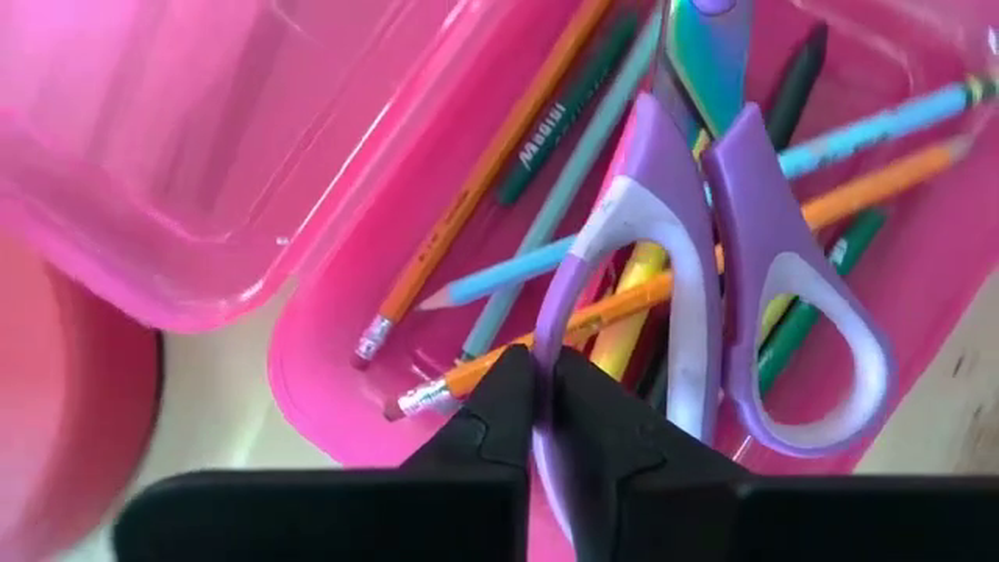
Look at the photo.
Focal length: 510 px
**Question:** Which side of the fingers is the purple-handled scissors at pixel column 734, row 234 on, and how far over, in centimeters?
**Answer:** right by 3.3 cm

